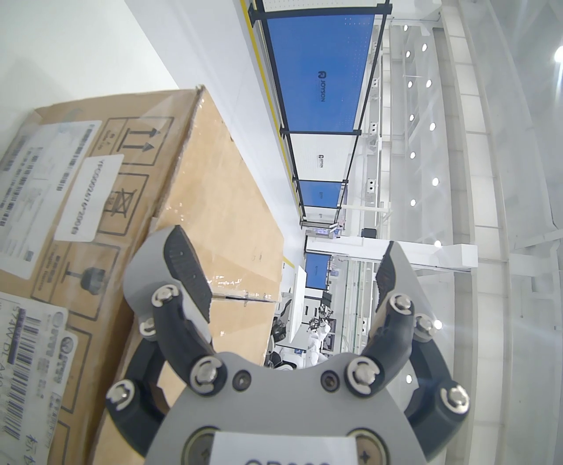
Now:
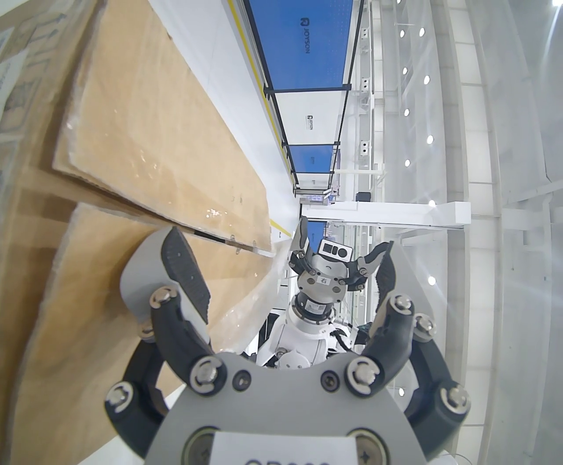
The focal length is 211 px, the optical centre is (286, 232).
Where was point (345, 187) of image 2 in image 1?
[351, 222]
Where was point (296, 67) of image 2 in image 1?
[311, 112]
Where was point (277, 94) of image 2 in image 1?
[292, 134]
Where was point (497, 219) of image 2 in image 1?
[504, 264]
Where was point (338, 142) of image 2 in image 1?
[346, 181]
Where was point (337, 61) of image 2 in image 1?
[349, 109]
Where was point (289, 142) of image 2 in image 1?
[300, 177]
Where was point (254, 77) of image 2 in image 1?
[271, 118]
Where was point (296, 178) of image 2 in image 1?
[304, 210]
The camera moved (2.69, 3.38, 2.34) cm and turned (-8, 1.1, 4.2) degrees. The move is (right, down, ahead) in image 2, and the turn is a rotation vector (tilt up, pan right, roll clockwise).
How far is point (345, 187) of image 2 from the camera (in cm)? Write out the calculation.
Same point in image 1: (351, 222)
Lens distortion: small
With the camera's turn undone = (351, 222) rotated by (8, -1.1, -4.2) degrees = (346, 188)
Shift in x = 346 − 345 = 1 px, too small to triangulate
Estimated depth ≈ 624.4 cm
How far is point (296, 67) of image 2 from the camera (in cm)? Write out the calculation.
Same point in image 1: (311, 112)
Lens distortion: too large to triangulate
Estimated depth ≈ 240.8 cm
